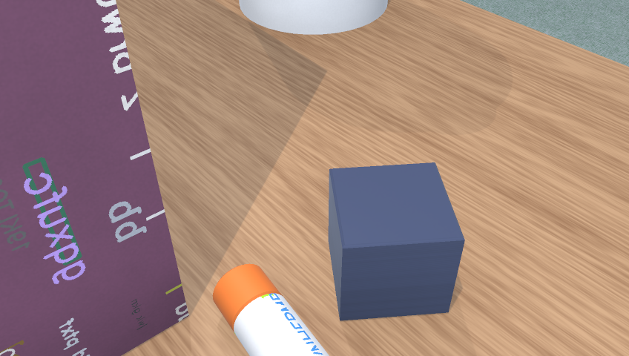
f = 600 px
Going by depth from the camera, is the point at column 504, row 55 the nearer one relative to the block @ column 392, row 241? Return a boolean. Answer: False
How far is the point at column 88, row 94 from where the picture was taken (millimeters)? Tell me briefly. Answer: The distance between the lens and the point at column 88, row 94 is 123 mm.
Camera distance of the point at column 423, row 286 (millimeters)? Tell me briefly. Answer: The point at column 423, row 286 appears at a camera distance of 174 mm.
